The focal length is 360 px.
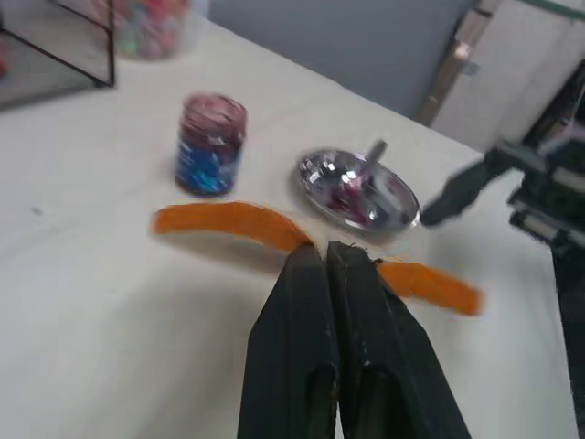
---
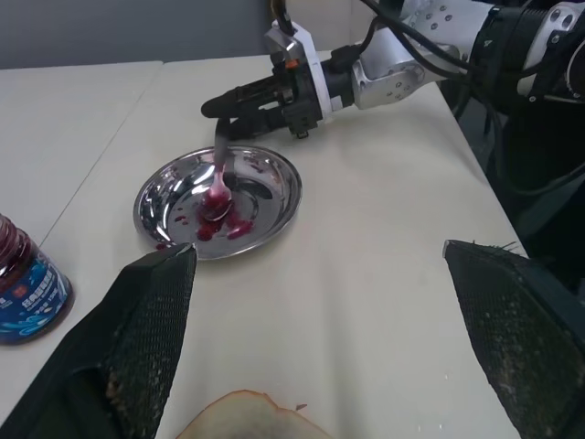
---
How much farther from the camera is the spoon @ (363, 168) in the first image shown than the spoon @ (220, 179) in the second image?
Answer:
9.8 cm
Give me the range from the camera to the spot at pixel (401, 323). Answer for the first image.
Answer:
6.7 cm
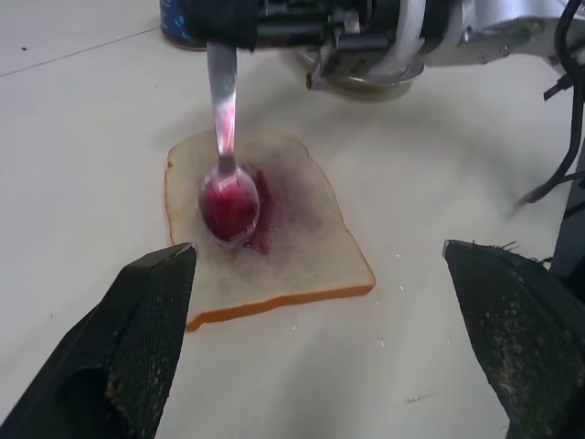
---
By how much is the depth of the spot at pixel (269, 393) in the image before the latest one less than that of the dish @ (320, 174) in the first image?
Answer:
20.3 cm
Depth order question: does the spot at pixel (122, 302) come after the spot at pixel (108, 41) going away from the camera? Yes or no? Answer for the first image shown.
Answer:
No
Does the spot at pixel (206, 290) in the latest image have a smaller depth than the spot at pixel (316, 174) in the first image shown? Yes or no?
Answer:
Yes
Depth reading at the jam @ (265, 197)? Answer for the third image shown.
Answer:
22.0 cm
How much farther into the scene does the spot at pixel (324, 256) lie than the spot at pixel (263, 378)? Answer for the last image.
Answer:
2.9 cm
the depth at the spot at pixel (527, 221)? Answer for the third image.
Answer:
27.4 cm
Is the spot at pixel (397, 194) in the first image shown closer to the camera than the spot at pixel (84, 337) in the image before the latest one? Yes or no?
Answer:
No
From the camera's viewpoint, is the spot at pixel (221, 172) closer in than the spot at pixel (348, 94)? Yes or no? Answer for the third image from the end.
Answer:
Yes
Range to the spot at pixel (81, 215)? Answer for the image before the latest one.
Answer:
33.3 cm
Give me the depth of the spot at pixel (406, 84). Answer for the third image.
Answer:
36.5 cm
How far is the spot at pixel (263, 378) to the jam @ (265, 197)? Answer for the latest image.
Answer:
10.2 cm
